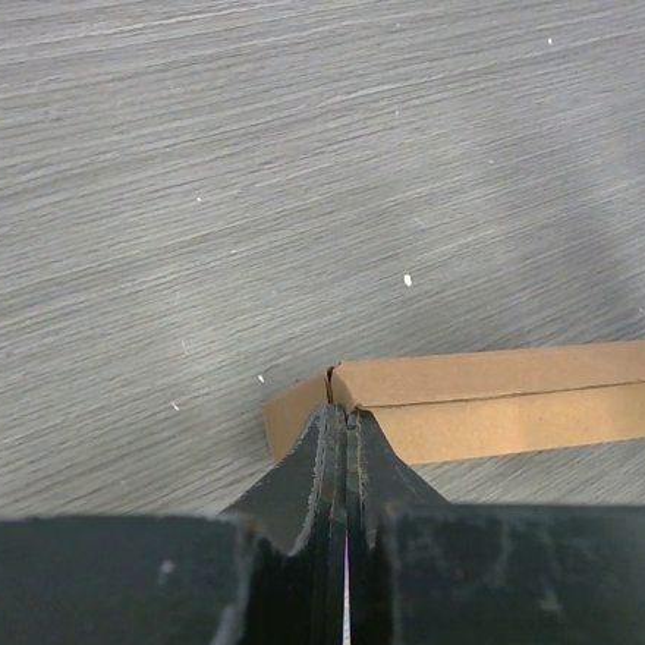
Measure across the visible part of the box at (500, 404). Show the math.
True size ≈ 3.0 cm
Opposite edges: (497, 352), (504, 453)
Size in pixels = sqrt((504 - 497)^2 + (453 - 352)^2) = 101 px
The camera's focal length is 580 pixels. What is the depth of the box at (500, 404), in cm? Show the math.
Depth = focal length * true size / size in pixels = 580 * 3.0 / 101 = 17.2 cm
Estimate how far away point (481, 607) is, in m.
0.031
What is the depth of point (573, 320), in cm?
28.6
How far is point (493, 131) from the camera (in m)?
0.292
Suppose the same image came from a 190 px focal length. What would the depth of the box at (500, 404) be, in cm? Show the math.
Depth = focal length * true size / size in pixels = 190 * 3.0 / 101 = 5.6 cm
